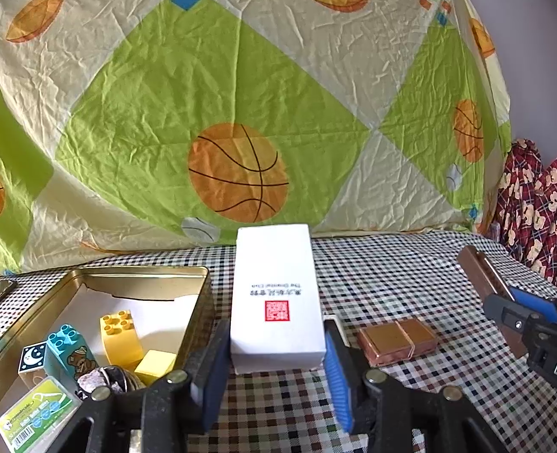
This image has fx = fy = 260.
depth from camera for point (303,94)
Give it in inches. roughly 14.9 inches
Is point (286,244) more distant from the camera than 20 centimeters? no
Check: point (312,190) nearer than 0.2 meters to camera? no
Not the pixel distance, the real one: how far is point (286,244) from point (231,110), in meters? roughly 0.295 meters
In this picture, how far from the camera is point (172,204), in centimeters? roughly 38.2 centimeters
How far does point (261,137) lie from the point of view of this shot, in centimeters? roughly 38.2 centimeters
